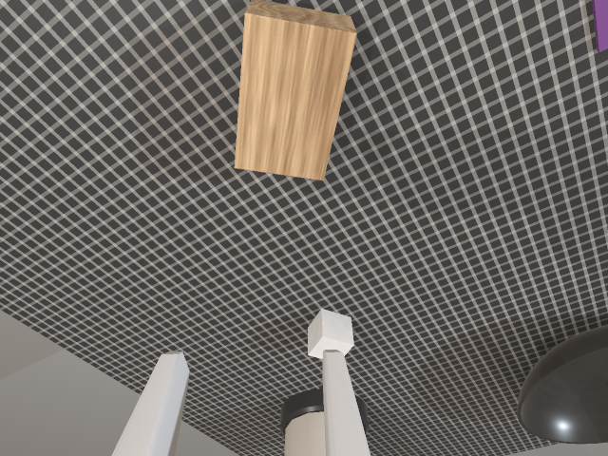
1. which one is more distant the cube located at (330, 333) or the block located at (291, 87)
The cube.
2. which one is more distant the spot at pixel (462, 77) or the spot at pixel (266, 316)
The spot at pixel (266, 316).
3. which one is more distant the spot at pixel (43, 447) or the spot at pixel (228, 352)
The spot at pixel (43, 447).
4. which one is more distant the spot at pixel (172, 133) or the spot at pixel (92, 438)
The spot at pixel (92, 438).
